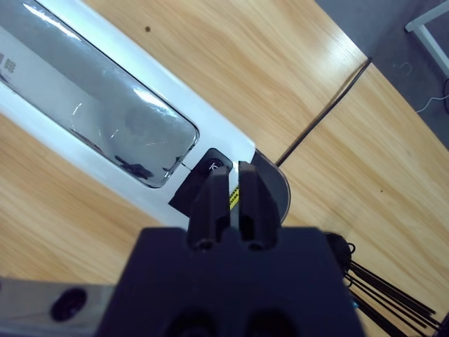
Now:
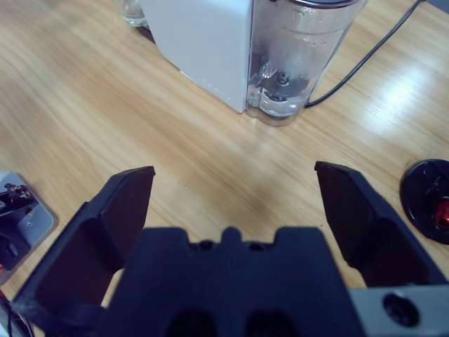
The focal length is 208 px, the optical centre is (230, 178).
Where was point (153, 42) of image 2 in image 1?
hidden
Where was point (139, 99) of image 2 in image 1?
[85, 190]
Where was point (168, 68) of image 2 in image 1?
hidden
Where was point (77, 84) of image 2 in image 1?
[11, 173]
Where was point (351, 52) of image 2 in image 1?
[287, 135]
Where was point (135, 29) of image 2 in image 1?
hidden
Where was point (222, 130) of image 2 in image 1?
hidden
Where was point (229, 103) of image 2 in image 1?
hidden
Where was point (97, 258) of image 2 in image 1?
on the gripper
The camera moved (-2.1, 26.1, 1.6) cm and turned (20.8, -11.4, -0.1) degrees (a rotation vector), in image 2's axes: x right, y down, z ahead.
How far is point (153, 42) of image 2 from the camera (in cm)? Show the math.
Match in image 1: hidden, so can't triangulate
Estimated depth: about 35.1 cm
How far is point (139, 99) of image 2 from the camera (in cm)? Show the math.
Match in image 1: (85, 190)
Lens distortion: small
Corrected for the turn = (85, 190) rotated by (-20.8, 11.4, 0.1) degrees = (131, 265)
Parallax in y = 265 - 99 = 166 px
Pixels from centre = 265 - 178 = 87 px
Depth = (focal length * move down - pixels from centre * move ahead) / parallax = (208 * 26.1 - 87 * 1.6) / 166 = (5428.8 - 139.2) / 166 = 5289.6 / 166 = 31.9 cm
